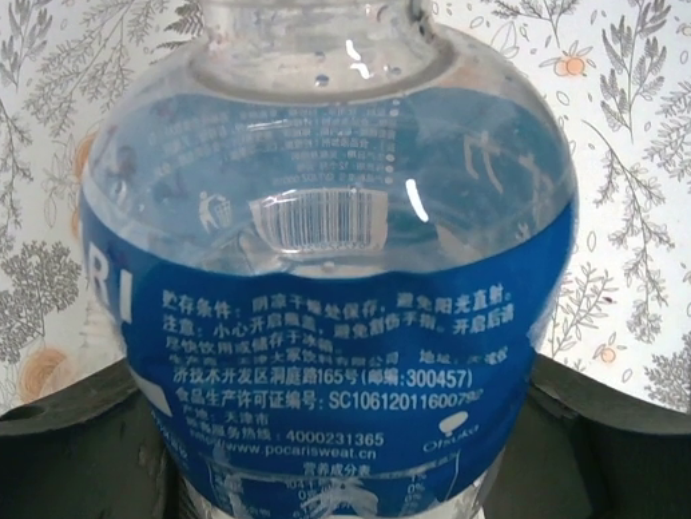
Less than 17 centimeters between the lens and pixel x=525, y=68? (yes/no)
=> No
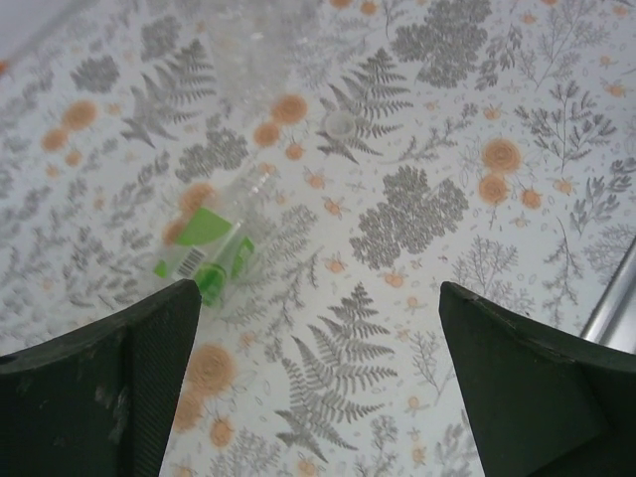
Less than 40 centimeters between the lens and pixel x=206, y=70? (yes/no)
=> No
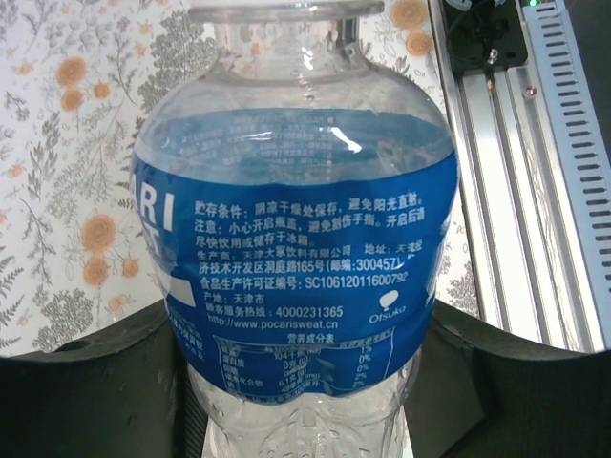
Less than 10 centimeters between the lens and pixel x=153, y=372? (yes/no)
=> Yes
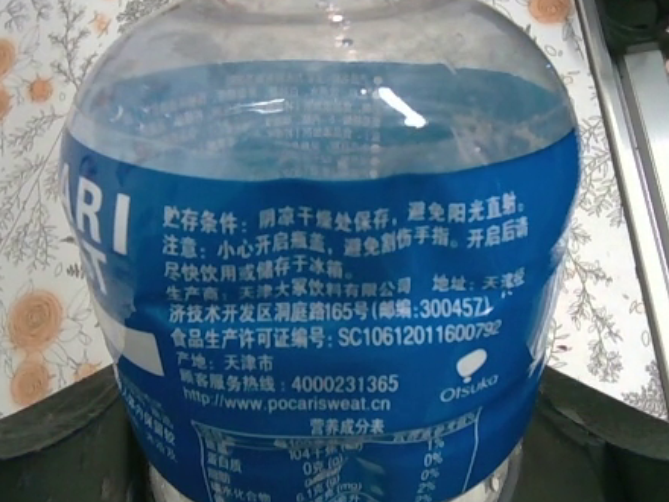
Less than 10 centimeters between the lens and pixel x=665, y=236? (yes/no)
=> No
